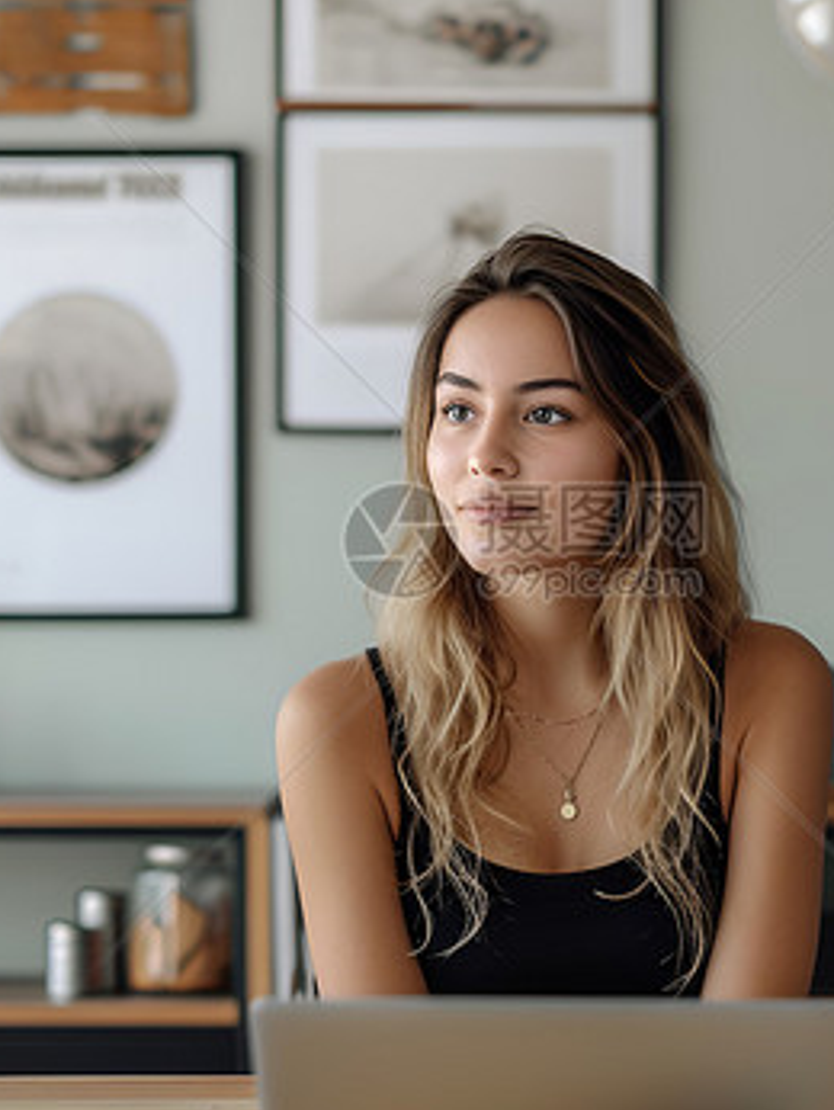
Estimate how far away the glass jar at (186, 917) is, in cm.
255.5
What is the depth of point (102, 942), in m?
2.60
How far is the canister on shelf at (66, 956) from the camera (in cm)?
255.3
